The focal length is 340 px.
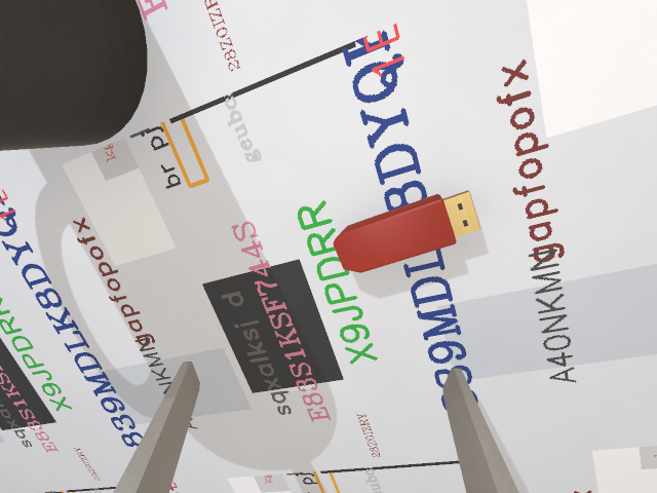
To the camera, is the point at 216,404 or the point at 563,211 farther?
the point at 216,404

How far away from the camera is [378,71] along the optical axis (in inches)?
4.47

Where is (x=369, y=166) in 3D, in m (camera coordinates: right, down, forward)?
(0.015, -0.029, 0.124)

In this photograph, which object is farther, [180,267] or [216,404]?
[216,404]

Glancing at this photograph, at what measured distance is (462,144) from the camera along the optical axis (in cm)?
11.6

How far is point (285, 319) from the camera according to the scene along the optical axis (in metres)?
0.15

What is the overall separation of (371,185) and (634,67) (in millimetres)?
85

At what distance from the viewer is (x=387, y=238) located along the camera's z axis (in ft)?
0.40

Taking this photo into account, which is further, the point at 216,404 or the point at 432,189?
the point at 216,404

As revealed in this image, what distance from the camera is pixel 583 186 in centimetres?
11.4

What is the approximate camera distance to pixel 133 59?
0.392 feet

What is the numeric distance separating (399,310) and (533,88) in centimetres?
9.0

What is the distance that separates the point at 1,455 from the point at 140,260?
0.20m

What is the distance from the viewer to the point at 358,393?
6.23 inches

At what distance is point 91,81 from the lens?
0.11 m

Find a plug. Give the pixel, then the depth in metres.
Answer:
(406, 232), 0.119 metres

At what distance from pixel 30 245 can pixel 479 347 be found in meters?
0.21

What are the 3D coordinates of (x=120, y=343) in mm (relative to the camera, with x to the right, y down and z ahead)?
(-106, 50, 175)
